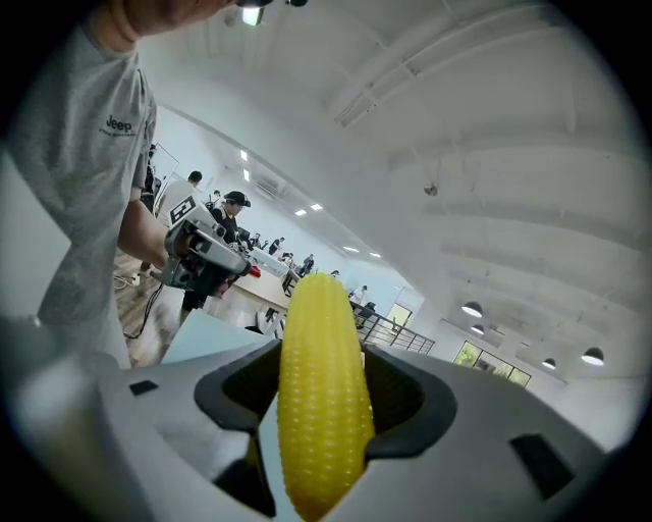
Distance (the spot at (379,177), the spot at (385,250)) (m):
1.45
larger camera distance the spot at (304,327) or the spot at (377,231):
spot at (377,231)
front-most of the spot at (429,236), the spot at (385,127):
spot at (385,127)
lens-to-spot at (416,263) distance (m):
3.59
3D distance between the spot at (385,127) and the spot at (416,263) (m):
3.06
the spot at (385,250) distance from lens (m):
3.12
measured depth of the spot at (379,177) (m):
2.56
